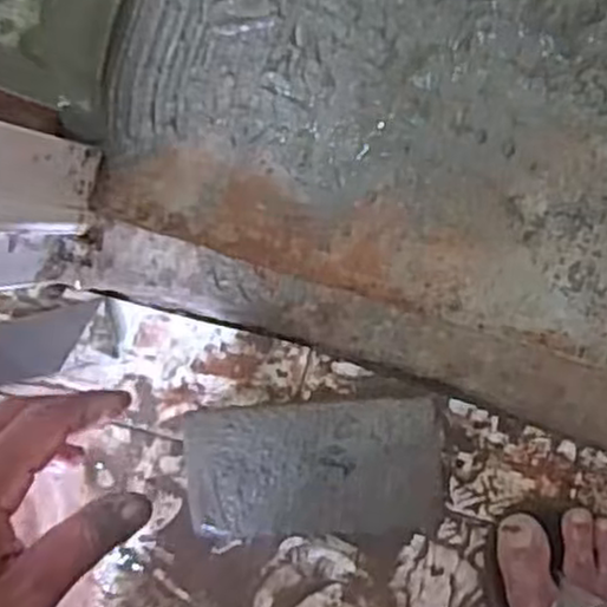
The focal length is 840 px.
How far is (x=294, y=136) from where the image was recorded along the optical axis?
1.832ft

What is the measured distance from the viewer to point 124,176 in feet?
1.874

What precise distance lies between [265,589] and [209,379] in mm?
151

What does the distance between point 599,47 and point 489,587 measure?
1.182 ft

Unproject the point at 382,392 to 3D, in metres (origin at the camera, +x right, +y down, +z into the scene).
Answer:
(0.054, 0.060, 0.560)

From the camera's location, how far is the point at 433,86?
0.544 meters

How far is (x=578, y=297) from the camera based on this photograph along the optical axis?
0.542 m

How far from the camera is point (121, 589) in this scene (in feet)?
1.944

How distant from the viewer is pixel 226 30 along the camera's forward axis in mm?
559

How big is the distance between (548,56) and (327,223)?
180 millimetres

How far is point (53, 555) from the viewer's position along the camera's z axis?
1.173 ft

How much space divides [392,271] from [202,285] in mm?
125

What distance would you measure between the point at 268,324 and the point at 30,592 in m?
0.240

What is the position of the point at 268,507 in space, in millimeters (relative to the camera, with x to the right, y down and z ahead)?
(-20, 125, 518)

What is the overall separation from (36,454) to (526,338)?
322mm

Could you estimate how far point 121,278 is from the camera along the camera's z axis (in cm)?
55.5

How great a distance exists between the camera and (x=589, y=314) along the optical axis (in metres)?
0.541

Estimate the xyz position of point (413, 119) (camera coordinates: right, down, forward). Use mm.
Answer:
(74, -121, 548)
